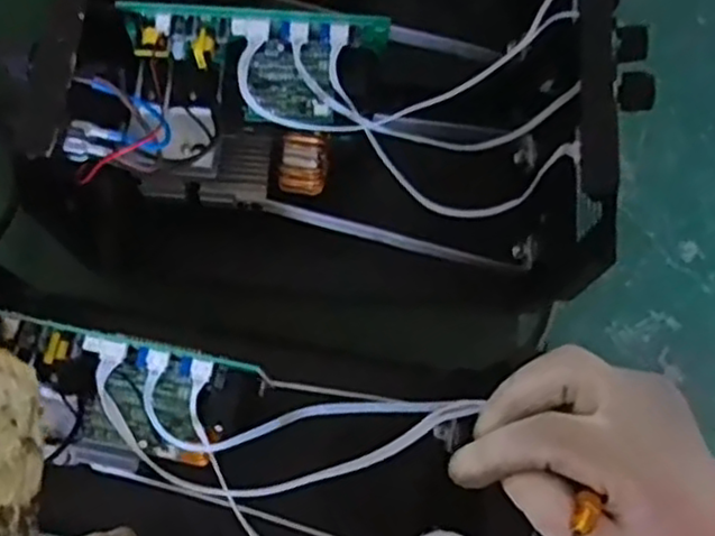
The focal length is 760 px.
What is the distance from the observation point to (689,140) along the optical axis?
1.469 m

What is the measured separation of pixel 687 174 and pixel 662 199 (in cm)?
7.2

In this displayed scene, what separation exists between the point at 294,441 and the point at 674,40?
4.406 feet

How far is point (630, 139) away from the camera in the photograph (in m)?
1.447

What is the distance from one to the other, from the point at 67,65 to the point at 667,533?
34.6cm

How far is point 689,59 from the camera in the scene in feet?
5.051

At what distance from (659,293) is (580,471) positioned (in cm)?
119.9

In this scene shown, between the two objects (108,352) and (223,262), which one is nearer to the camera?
(108,352)

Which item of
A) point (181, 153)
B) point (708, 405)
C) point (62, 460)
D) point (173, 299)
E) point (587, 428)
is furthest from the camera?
point (708, 405)

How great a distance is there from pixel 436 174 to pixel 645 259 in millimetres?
950

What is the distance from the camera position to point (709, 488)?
0.338m

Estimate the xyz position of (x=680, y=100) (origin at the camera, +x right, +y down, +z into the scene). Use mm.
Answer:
(603, -316, 1477)

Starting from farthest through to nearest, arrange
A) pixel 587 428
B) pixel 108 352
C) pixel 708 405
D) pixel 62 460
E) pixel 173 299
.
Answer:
pixel 708 405
pixel 173 299
pixel 62 460
pixel 108 352
pixel 587 428

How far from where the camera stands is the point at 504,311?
0.563 metres

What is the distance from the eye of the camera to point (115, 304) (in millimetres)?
536

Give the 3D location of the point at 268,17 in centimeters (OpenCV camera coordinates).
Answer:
(-5.0, -14.1, 42.3)

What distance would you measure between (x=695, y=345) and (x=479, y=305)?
0.983 metres

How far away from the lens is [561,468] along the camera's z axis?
0.306 meters

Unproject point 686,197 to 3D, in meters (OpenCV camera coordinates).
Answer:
(0.597, -0.129, 1.442)

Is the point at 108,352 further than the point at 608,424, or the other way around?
the point at 108,352

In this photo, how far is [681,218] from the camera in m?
1.433

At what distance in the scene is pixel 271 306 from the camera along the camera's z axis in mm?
569
